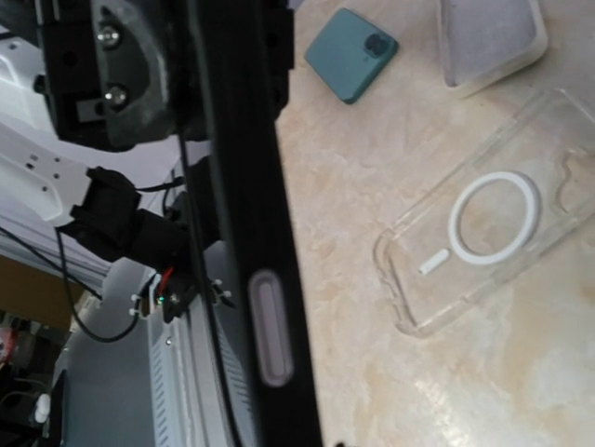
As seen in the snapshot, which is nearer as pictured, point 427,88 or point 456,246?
point 456,246

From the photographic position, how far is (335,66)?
0.443m

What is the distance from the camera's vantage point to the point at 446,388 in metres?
0.228

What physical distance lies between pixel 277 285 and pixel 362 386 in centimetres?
22.0

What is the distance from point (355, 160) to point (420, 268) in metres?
0.126

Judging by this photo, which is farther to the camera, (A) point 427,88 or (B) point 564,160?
(A) point 427,88

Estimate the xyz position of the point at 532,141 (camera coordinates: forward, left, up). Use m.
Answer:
(0.245, -0.133, 0.046)

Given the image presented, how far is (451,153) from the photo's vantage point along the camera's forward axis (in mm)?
292

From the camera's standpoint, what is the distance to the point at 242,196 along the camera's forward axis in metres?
0.074

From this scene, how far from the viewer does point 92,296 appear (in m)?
0.826

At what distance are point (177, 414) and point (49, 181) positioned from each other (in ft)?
0.865

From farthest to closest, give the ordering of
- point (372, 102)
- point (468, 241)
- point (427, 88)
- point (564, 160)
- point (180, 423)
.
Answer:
point (180, 423), point (372, 102), point (427, 88), point (468, 241), point (564, 160)

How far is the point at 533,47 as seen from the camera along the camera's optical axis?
254 millimetres

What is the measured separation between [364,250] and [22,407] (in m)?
3.514

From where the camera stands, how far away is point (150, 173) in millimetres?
767

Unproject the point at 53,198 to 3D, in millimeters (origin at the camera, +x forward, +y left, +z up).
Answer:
(452, 244, 25)

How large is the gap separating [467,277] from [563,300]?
0.057 metres

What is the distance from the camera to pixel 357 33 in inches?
17.13

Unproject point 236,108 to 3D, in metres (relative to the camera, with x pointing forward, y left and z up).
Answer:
(0.074, 0.009, 0.018)

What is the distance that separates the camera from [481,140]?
276mm

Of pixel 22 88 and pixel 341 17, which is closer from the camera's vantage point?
pixel 22 88

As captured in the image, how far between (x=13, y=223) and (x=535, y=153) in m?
0.771

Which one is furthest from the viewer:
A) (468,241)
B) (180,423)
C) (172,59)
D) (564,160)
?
(180,423)
